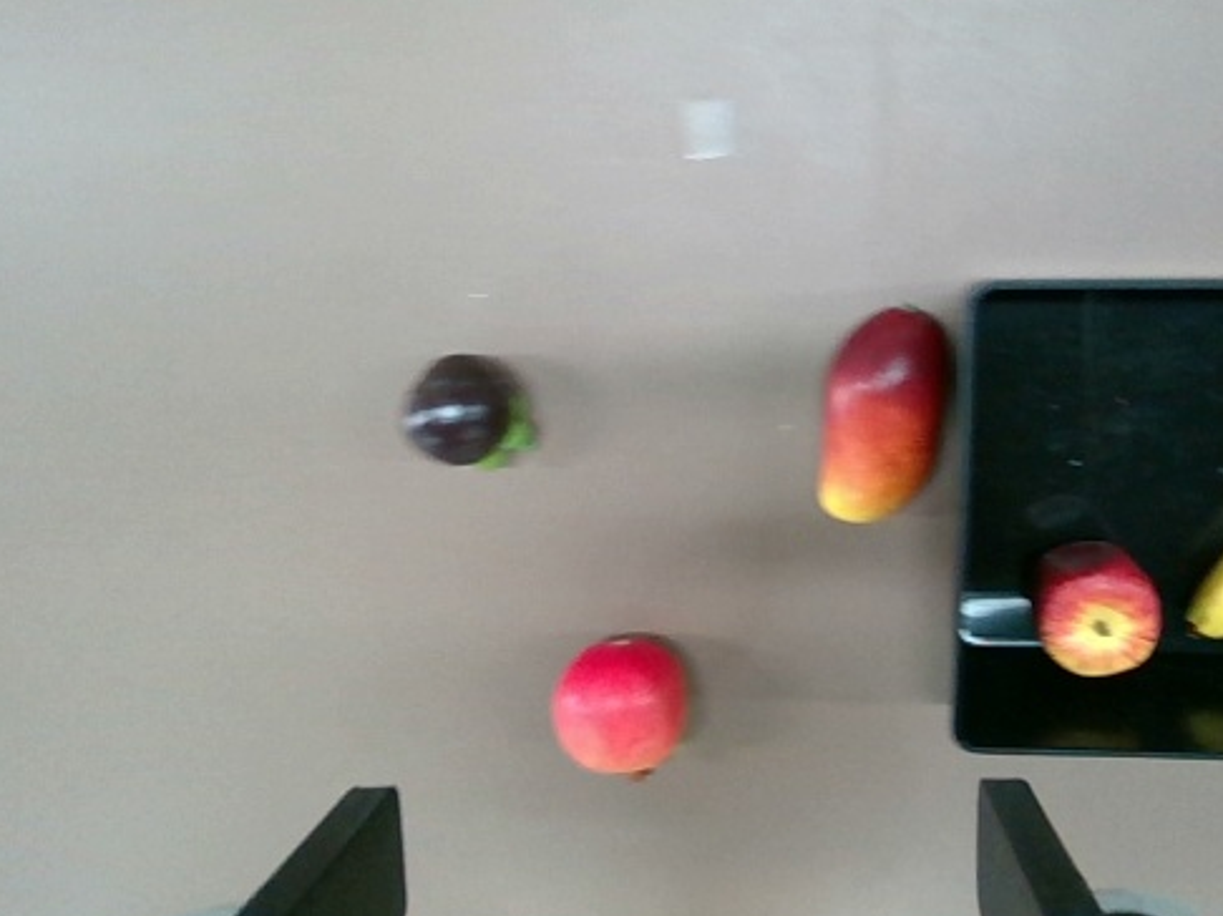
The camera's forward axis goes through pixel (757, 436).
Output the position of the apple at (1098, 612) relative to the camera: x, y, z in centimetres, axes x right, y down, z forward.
(18.0, 9.3, 51.4)
